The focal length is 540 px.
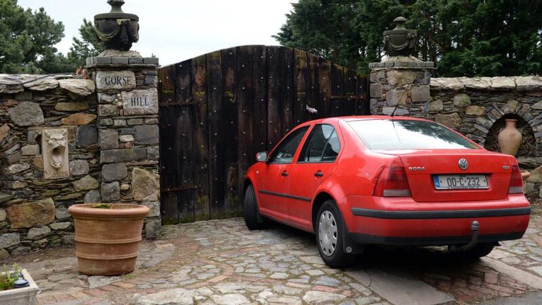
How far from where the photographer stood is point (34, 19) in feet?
81.6

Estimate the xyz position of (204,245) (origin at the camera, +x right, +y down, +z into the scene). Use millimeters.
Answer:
(-761, 1073, 6266)

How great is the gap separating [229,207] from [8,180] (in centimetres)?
301

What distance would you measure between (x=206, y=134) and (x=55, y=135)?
83.1 inches

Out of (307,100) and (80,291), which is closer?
(80,291)

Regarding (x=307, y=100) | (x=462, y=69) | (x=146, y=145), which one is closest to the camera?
(x=146, y=145)

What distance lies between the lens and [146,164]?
21.8ft

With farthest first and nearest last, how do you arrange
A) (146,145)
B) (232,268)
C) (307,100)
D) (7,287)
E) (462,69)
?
(462,69) → (307,100) → (146,145) → (232,268) → (7,287)

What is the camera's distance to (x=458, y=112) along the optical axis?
8641mm

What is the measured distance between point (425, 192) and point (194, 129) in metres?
4.01

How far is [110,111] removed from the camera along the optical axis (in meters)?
6.43

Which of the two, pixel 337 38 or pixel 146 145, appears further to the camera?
pixel 337 38

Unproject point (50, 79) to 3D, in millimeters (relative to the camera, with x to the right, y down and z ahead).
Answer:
(-2518, -832, 6211)

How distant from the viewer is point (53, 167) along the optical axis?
6254 mm

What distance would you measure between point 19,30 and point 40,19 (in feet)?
4.46

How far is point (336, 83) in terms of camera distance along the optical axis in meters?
8.38

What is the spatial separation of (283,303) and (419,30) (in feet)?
45.3

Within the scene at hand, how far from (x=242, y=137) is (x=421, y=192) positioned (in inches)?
155

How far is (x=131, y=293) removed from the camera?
4496 mm

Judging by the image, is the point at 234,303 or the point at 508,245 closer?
the point at 234,303

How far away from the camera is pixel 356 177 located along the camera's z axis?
463 cm

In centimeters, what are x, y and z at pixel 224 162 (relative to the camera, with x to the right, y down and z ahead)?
(-67, 14, 783)

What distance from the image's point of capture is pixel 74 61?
27141mm
